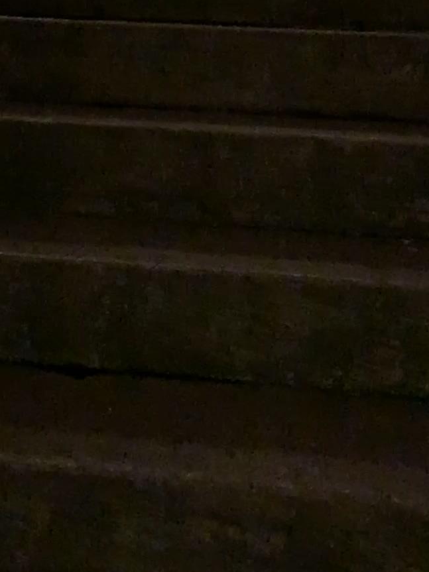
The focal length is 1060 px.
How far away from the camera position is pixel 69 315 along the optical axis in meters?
1.54

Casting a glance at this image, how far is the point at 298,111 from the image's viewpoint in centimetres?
195

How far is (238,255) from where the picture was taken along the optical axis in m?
1.58

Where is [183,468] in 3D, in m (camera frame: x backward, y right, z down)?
(-1.25, -0.03, 0.21)

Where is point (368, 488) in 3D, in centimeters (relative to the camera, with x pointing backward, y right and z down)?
(-123, 18, 23)

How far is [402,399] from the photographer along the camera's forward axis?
1.47 meters

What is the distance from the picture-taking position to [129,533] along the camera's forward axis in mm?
1252

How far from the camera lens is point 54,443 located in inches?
51.2

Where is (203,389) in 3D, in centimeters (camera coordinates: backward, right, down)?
(-150, -1, 14)

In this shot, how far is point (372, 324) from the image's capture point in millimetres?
1474

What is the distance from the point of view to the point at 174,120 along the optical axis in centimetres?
191

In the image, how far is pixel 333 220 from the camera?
69.0 inches
